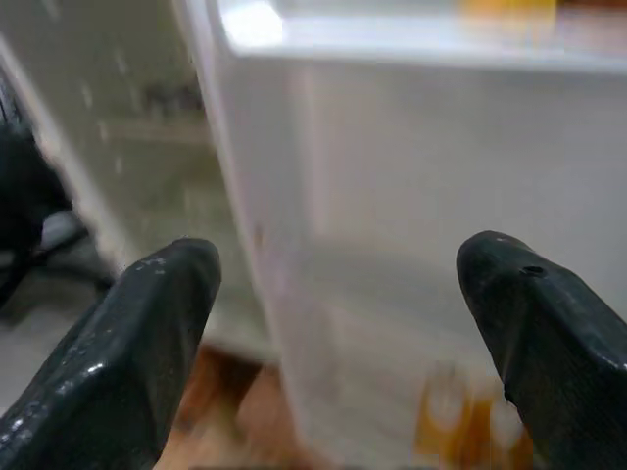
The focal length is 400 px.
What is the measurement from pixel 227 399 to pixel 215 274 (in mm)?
922

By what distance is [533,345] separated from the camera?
0.071 metres

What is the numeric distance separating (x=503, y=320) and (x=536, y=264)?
0.044ft

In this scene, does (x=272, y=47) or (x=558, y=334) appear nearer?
(x=558, y=334)

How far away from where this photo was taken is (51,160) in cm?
61.3

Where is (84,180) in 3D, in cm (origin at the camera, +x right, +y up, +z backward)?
(-38.8, 9.0, -65.7)

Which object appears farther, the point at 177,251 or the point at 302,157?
the point at 302,157

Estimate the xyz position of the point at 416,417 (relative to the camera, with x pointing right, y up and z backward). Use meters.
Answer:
(0.120, -0.220, -0.474)

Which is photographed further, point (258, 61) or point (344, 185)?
point (344, 185)

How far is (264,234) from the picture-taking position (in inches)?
13.12

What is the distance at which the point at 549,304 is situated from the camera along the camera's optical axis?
0.222 feet

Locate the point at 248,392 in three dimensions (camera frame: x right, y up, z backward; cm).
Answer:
(-13.0, -30.0, -75.1)

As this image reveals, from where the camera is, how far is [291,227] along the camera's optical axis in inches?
13.84

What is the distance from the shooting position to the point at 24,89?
0.555 m

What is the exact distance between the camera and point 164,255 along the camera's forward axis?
3.21 inches

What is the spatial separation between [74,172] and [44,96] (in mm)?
122

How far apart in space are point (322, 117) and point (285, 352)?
26.2 cm

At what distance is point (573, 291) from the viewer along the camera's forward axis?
6.9 cm

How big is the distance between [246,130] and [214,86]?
37 millimetres

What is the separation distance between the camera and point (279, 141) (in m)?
0.300

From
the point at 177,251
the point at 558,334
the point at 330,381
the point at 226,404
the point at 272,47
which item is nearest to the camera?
the point at 558,334

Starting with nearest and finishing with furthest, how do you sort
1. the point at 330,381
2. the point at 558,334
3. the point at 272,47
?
the point at 558,334 → the point at 272,47 → the point at 330,381

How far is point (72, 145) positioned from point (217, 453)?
2.200 feet
